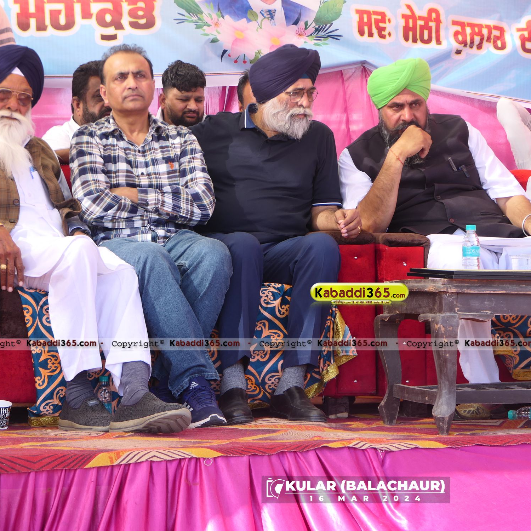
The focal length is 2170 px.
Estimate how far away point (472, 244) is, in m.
6.52
